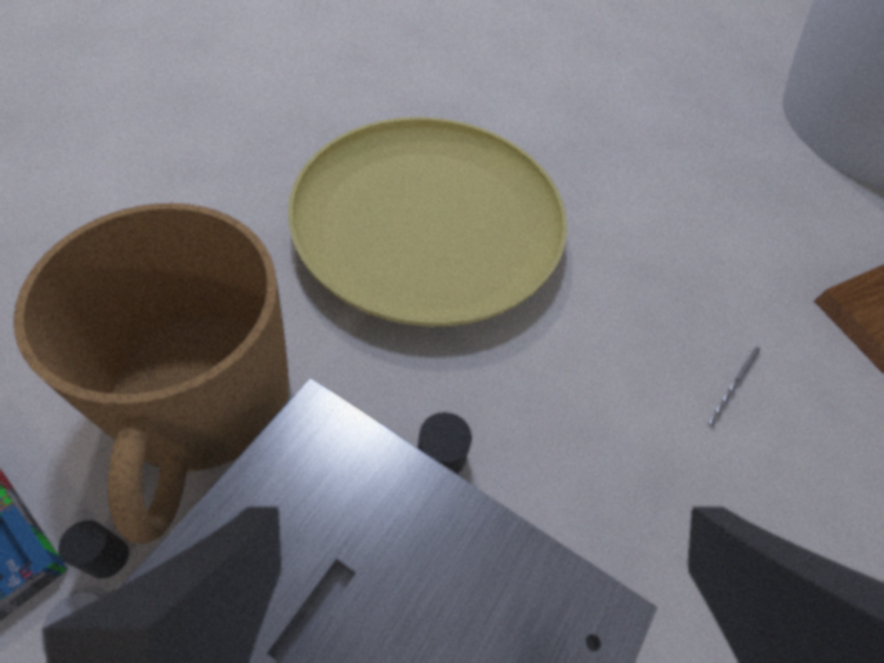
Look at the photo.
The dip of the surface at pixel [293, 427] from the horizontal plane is 0°.
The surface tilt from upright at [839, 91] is 12°.
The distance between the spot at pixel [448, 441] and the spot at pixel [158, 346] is 14.4 centimeters.
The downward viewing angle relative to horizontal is 57°.
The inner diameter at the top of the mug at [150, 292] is 8.2 centimeters.
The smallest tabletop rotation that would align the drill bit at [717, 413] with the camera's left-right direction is 51°.
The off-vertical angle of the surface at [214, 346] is 90°.
